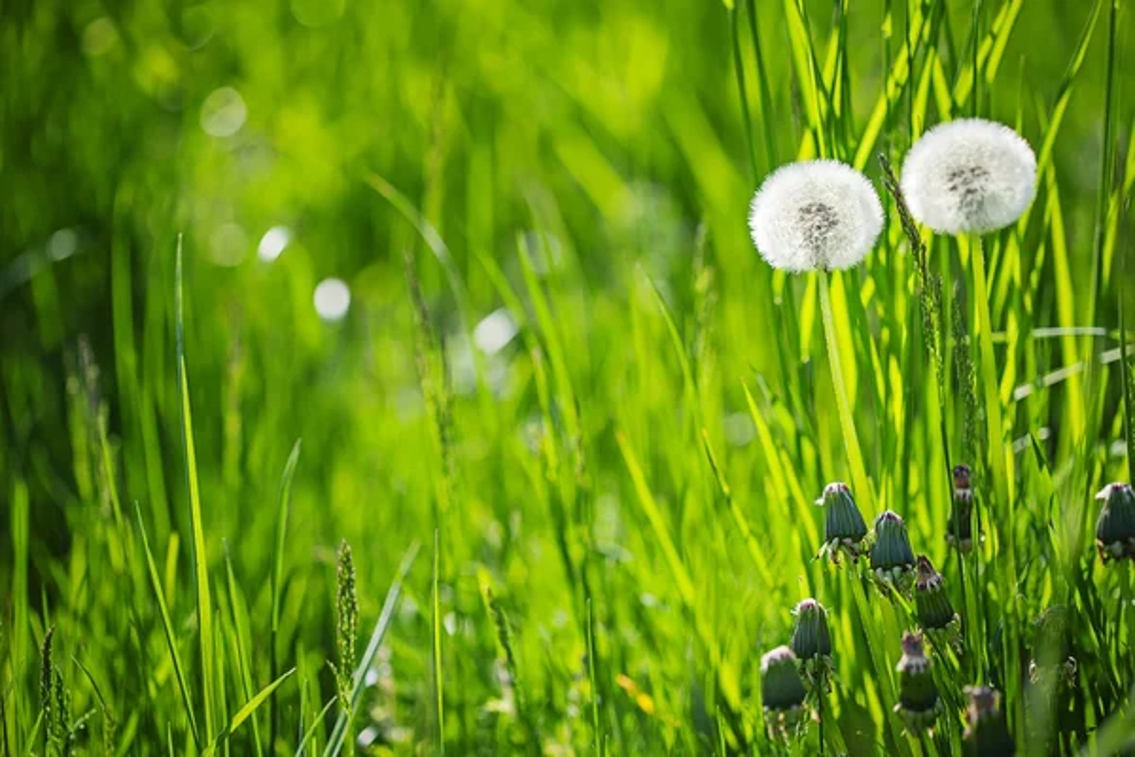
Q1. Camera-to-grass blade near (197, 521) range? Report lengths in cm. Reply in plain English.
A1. Judging by eye, the grass blade near (197, 521) is 57.0 cm from the camera.

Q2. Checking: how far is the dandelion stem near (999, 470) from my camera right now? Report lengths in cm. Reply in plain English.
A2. The camera sees the dandelion stem near (999, 470) at a depth of 53.5 cm.

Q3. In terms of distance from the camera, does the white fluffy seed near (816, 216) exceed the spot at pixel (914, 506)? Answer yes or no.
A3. no

